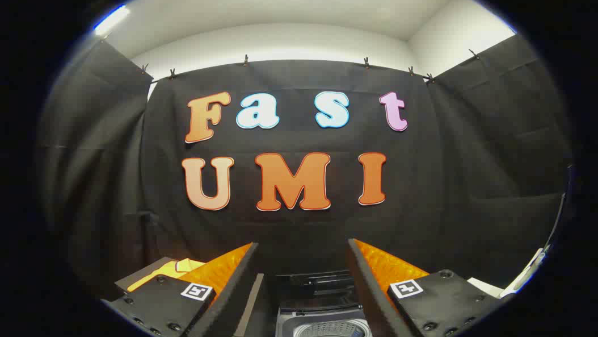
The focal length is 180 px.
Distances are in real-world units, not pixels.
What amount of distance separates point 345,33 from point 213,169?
167.5 cm

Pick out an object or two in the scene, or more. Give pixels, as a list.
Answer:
- small top-loading washing machine (325, 330)
- yellow garment (172, 269)
- grey tabletop (135, 277)

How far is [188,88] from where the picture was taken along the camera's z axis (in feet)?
2.948

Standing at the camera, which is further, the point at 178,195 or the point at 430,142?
the point at 430,142

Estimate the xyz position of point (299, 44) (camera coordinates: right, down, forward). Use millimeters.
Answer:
(-8, -1077, 1077)

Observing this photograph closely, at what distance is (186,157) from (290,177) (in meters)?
0.585

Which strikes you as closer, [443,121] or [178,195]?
[178,195]

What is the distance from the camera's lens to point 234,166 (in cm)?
87.7

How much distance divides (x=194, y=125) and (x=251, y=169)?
451 mm

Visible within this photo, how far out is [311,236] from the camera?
0.888 m

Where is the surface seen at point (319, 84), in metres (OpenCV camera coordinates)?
(0.117, -0.574, 0.978)

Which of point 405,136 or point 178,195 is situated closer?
point 178,195

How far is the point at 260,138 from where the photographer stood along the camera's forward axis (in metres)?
0.908

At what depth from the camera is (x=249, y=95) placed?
93.7 cm

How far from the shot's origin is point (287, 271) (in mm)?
853

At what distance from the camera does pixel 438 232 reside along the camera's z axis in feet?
3.080

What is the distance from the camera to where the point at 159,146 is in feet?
2.739

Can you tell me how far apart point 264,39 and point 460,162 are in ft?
5.776
